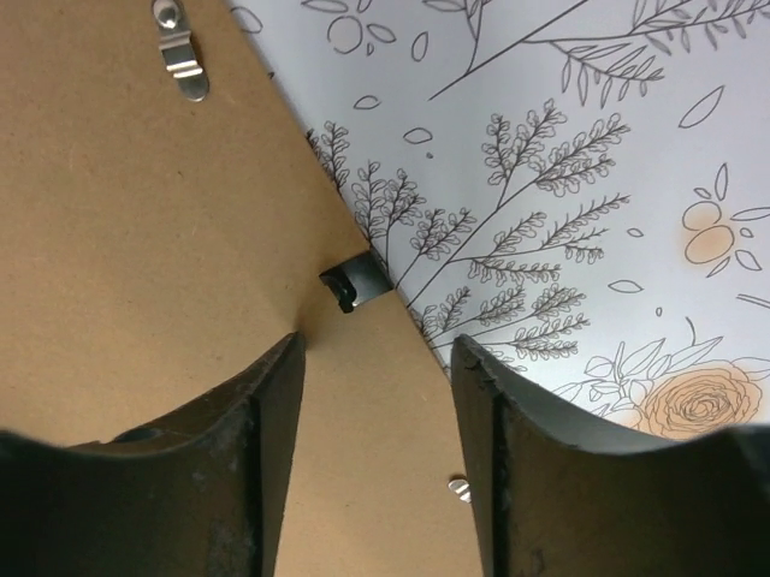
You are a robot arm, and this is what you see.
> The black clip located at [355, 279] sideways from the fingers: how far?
Left: 0.6 cm.
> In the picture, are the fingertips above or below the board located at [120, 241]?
Below.
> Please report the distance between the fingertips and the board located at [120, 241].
~8.4 cm.
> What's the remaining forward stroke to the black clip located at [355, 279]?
~1.2 cm.
